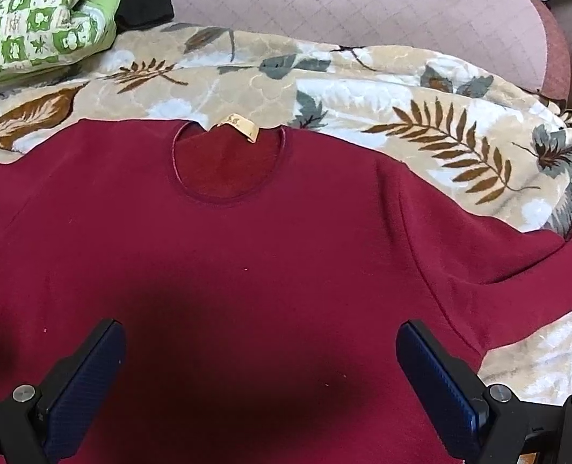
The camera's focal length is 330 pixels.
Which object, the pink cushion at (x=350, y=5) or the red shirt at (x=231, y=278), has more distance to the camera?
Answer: pink cushion
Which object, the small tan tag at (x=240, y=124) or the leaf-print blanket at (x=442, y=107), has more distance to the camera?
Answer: leaf-print blanket
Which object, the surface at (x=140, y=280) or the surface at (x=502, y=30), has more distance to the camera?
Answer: surface at (x=502, y=30)
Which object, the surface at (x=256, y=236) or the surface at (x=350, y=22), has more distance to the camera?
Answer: surface at (x=350, y=22)
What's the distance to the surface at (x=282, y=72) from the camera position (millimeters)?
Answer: 330
